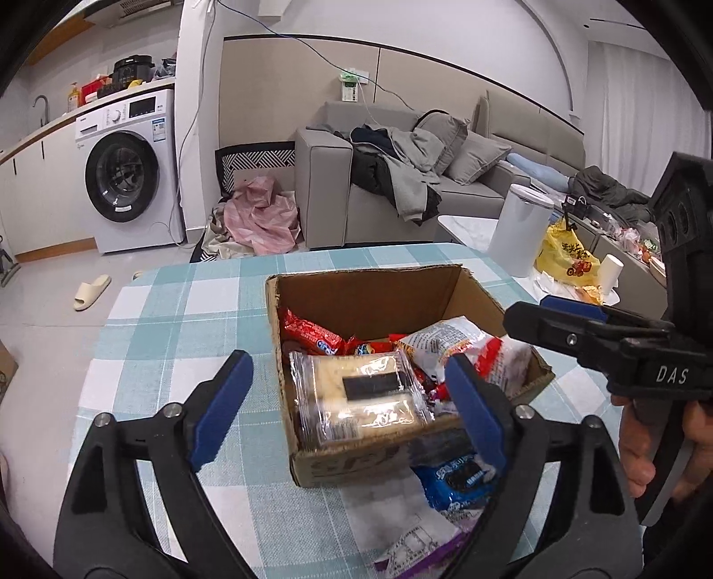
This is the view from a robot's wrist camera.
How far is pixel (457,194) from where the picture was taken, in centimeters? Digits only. 161.1
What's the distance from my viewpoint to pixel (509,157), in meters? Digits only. 2.267
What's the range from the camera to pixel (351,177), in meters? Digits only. 1.359
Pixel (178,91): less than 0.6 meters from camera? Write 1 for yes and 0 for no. 0
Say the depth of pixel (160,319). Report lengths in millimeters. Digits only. 351
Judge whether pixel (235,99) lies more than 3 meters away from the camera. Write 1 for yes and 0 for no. 0
